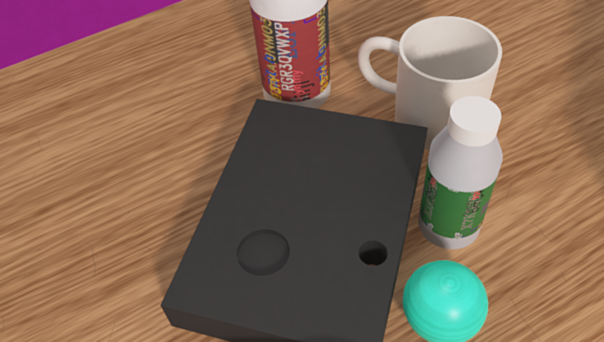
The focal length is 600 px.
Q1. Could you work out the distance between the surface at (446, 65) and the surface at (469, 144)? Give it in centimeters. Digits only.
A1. 17.5

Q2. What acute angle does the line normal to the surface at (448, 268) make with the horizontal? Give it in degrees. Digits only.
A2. 65

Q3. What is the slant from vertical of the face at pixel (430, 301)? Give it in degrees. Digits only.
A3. 53

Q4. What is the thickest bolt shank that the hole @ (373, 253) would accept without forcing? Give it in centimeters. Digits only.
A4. 2.0

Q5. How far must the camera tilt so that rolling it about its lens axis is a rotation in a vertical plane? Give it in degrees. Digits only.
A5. 52

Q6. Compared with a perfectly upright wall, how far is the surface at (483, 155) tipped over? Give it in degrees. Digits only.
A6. 23

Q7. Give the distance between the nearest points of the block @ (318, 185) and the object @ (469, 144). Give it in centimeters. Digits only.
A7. 0.6

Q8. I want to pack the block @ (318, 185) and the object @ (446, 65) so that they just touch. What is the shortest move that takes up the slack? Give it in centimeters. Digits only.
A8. 0.5

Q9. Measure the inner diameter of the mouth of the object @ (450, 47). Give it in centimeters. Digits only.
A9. 7.2

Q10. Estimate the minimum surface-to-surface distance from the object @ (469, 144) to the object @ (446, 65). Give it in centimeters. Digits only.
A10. 4.6

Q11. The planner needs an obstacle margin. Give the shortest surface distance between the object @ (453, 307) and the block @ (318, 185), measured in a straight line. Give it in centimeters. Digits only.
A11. 0.7

